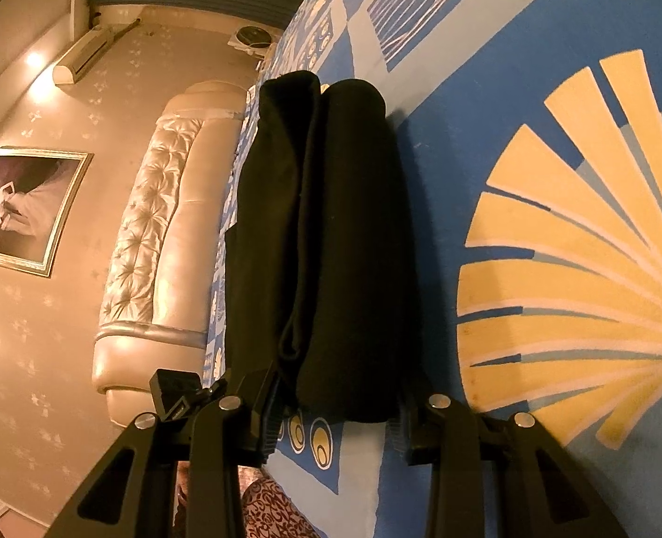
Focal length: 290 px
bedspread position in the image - x=500, y=113
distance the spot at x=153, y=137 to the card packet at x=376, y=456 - Not in view.
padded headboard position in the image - x=158, y=254
